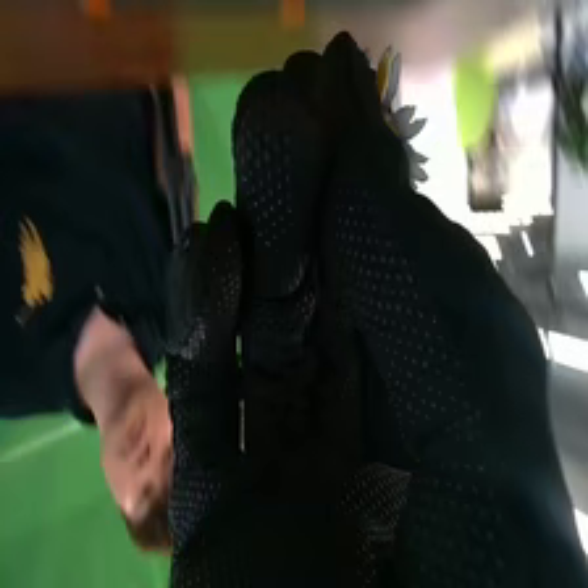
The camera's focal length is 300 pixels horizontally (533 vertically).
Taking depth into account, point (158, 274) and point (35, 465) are 78.0 cm apart.
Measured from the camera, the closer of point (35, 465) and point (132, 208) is point (132, 208).
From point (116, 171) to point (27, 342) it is 24.4 cm.
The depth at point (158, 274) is 64.2 cm.
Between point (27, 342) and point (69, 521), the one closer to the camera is point (27, 342).
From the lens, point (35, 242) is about 52.7 cm away.
